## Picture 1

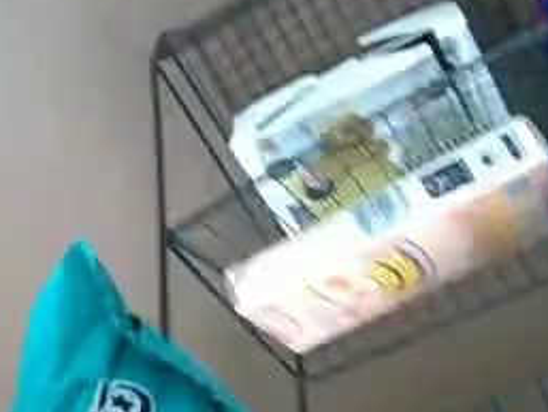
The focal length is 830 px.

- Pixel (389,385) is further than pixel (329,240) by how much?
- Roughly 275 mm farther from the camera.
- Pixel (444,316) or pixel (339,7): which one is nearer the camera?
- Pixel (339,7) is nearer the lens.
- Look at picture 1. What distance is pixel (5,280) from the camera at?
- Close to 626 mm.
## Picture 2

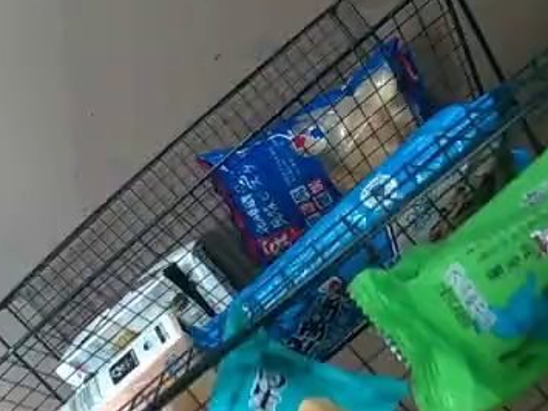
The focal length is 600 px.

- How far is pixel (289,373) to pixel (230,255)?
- About 379 mm apart.
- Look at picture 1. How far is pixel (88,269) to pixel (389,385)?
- Around 557 mm.
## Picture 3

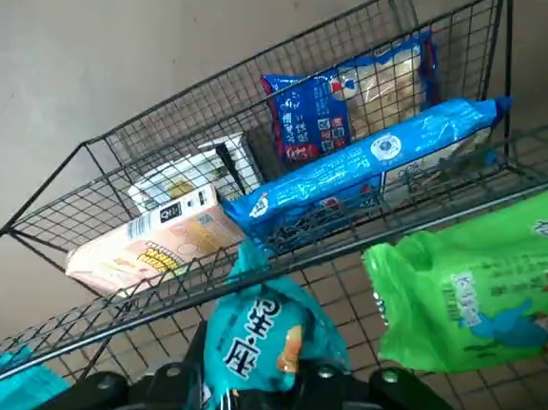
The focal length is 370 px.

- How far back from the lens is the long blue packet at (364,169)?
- About 283 mm.
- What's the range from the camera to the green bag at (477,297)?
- Estimated at 109 mm.
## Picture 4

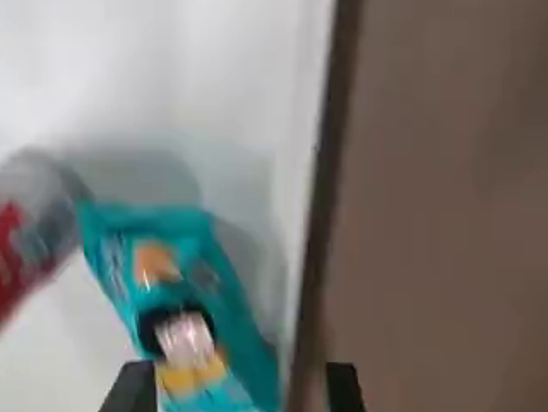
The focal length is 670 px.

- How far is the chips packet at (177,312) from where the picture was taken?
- Somewhere near 249 mm.
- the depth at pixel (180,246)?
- 255 mm from the camera.
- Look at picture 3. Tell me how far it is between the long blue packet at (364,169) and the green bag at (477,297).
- My estimate is 183 mm.
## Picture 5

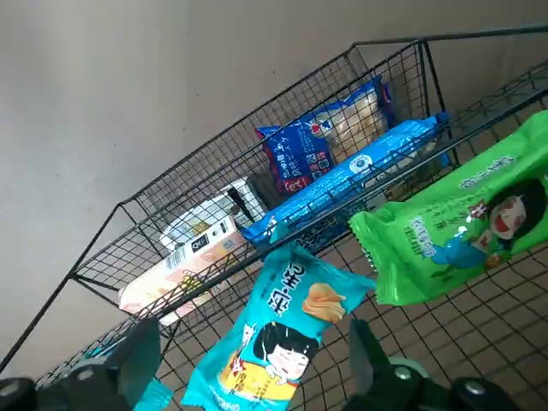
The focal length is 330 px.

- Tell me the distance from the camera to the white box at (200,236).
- Approximately 353 mm.
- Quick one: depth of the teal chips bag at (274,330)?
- About 153 mm.
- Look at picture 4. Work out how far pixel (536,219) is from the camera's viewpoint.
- 235 mm or so.
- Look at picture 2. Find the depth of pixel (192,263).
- Looks like 496 mm.
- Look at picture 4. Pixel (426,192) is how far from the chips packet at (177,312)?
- ~102 mm
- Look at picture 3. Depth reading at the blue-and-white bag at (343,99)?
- It's 406 mm away.
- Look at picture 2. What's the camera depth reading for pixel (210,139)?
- The depth is 536 mm.
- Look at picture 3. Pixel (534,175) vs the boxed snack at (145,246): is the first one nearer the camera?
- yes
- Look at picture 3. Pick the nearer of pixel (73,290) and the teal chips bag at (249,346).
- That's the teal chips bag at (249,346).
